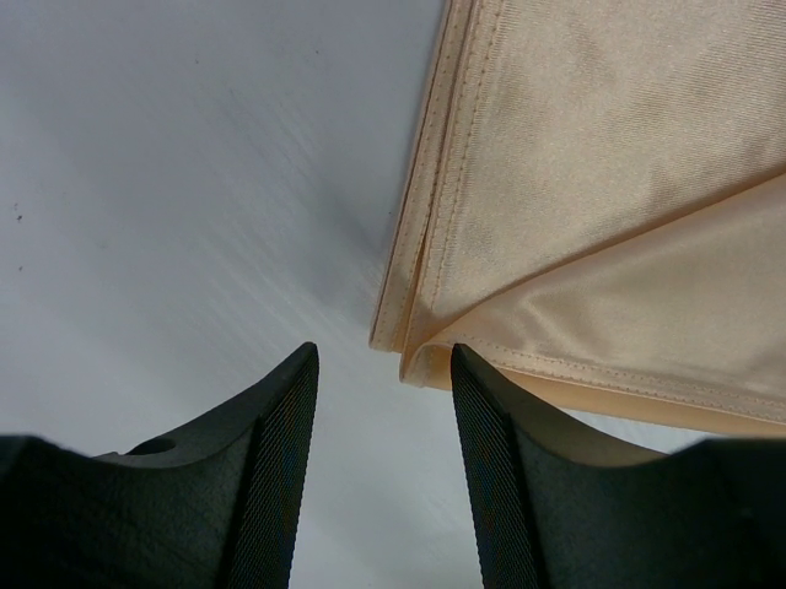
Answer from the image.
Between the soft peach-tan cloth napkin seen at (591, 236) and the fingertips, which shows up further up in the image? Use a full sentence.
In the image, the soft peach-tan cloth napkin seen at (591, 236) appears further up.
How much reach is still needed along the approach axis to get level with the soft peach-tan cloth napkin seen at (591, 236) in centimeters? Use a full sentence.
Measured along the approach axis, the fingertips are short of the soft peach-tan cloth napkin seen at (591, 236) by 2.3 cm.
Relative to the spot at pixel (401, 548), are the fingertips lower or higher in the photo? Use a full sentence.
The fingertips are higher in the photo.
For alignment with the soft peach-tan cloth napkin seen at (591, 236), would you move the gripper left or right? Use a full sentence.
To line up with the soft peach-tan cloth napkin seen at (591, 236), the gripper must shift right.
